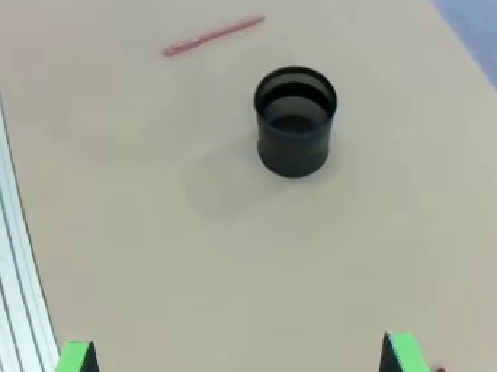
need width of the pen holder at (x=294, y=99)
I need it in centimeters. Just about 7.3 centimeters.
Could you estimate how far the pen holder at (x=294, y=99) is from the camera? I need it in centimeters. 55.7 centimeters from the camera.
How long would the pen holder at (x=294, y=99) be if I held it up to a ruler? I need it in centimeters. That's around 11.8 centimeters.
